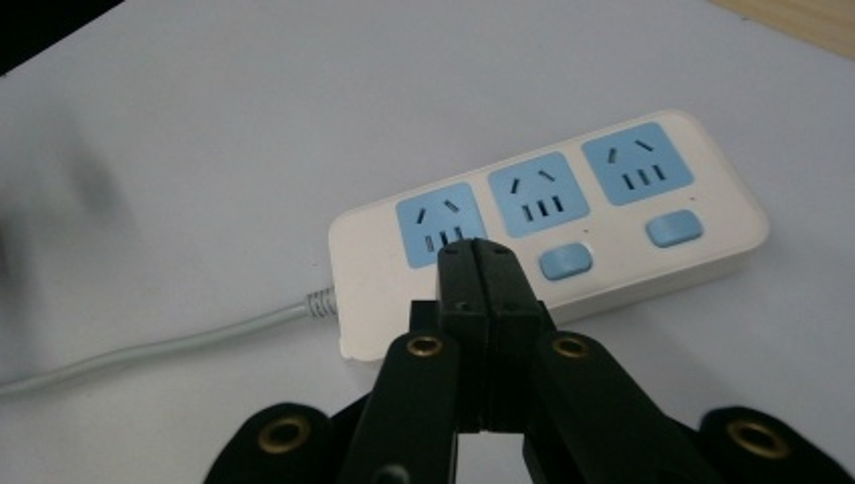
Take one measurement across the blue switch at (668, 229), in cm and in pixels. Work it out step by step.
Actual size ≈ 1.8 cm
Edges: (651, 236), (698, 220)
Size in the image = √((698 - 651)² + (236 - 220)²) = 50 px
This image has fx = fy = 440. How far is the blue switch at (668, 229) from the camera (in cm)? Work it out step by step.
Depth = focal length × actual size / size in the image = 440 × 1.8 / 50 = 15.8 cm
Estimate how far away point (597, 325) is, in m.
0.182
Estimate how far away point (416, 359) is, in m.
0.068
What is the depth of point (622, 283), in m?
0.160
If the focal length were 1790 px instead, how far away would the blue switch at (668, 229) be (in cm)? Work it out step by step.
Depth = focal length × actual size / size in the image = 1790 × 1.8 / 50 = 64.4 cm
